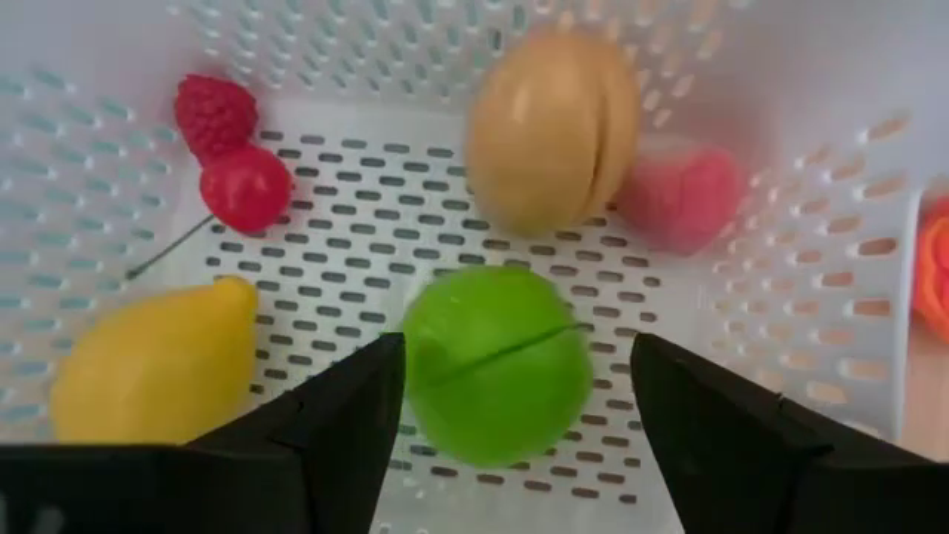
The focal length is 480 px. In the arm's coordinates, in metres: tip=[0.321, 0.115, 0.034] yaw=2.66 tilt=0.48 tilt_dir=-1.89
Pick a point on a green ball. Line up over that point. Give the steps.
Green ball: at (494, 364)
Going straight down, the gripper lands at: (523, 355)
Error right in the picture ~ -0.007 m
Error up in the picture ~ -0.002 m
Picture right, in the arm's axes = (cos(yaw), sin(yaw)) = (cos(2.66), sin(2.66)) = (-0.886, 0.463)
Picture up, in the arm's axes = (-sin(yaw), cos(yaw)) = (-0.463, -0.886)
Move = error right * picture right + error up * picture up = -0.007 * (-0.886, 0.463) + (-0.002) * (-0.463, -0.886) = (0.007, -0.001) m
Goal = tip + move = (0.321, 0.115) + (0.007, -0.001) = (0.328, 0.114) m
Distance to move = sqrt(0.007**2 + (-0.001)**2) = 0.007 m
Lined up before the move (within 0.02 m)? 0.007 < 0.02, so yes
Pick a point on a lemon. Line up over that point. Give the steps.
Lemon: at (156, 365)
Going straight down, the gripper lands at: (523, 355)
Error right in the picture ~ -0.093 m
Error up in the picture ~ -0.004 m
Picture right, in the arm's axes = (cos(yaw), sin(yaw)) = (cos(2.66), sin(2.66)) = (-0.886, 0.463)
Picture up, in the arm's axes = (-sin(yaw), cos(yaw)) = (-0.463, -0.886)
Move = error right * picture right + error up * picture up = -0.093 * (-0.886, 0.463) + (-0.004) * (-0.463, -0.886) = (0.084, -0.040) m
Goal = tip + move = (0.321, 0.115) + (0.084, -0.040) = (0.405, 0.075) m
Distance to move = sqrt(0.084**2 + (-0.040)**2) = 0.093 m
Lined up before the move (within 0.02 m)? 0.093 >= 0.02, so no
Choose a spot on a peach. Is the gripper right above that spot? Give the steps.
Peach: at (552, 129)
Going straight down, the gripper lands at: (523, 355)
Error right in the picture ~ 0.008 m
Error up in the picture ~ 0.052 m
Picture right, in the arm's axes = (cos(yaw), sin(yaw)) = (cos(2.66), sin(2.66)) = (-0.886, 0.463)
Picture up, in the arm's axes = (-sin(yaw), cos(yaw)) = (-0.463, -0.886)
Move = error right * picture right + error up * picture up = 0.008 * (-0.886, 0.463) + 0.052 * (-0.463, -0.886) = (-0.031, -0.042) m
Goal = tip + move = (0.321, 0.115) + (-0.031, -0.042) = (0.290, 0.073) m
Distance to move = sqrt((-0.031)**2 + (-0.042)**2) = 0.052 m
Lined up (within 0.02 m)? 0.052 >= 0.02, so no
